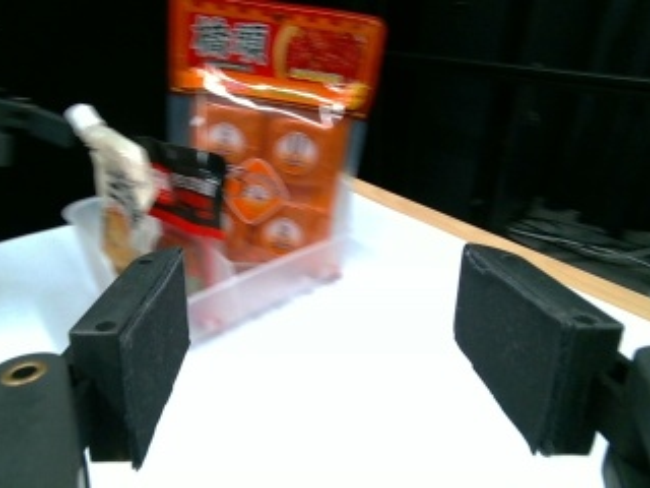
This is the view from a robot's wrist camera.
distance from camera to the spot at 547,342?
[1] 0.074 m [2] 0.034 m
[1]

Say the depth of the spot at 234,383.
[1] 0.321 m [2] 0.145 m [3] 0.216 m
[1]

what is distance of the spot at 303,306 to the camera
[1] 1.606 m [2] 0.639 m [3] 1.013 m [4] 0.404 m
[4]

what is distance of the spot at 352,245 to the camera
[1] 0.298 m [2] 1.441 m [3] 0.504 m [4] 0.853 m
[3]

Could you estimate how far the spot at 632,104 is from the camera?
[1] 1.797 m [2] 2.880 m [3] 7.393 m [4] 4.614 m
[1]

How far is the spot at 303,306 from the spot at 395,171?
[1] 1.393 m [2] 0.744 m [3] 0.397 m
[1]

distance from camera to the spot at 470,214?
[1] 1.215 m [2] 1.762 m [3] 2.555 m
[2]

What's the distance from my viewpoint to the spot at 395,171?
[1] 2.623 m [2] 1.726 m
[2]

